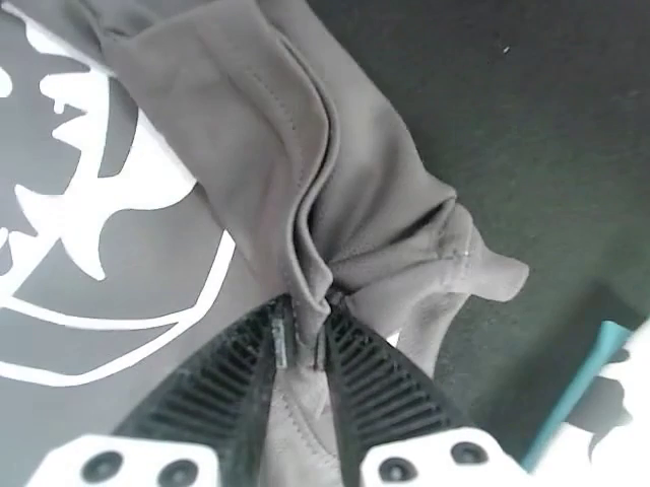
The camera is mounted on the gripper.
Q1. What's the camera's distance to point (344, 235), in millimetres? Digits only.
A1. 146

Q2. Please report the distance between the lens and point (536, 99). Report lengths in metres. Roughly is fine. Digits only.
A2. 0.18

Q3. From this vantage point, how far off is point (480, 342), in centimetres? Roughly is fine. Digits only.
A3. 19

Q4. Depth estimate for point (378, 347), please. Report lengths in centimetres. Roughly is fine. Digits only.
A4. 11

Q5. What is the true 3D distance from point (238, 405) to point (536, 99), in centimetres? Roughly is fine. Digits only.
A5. 16

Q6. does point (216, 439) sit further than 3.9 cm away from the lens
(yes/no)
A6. Yes.

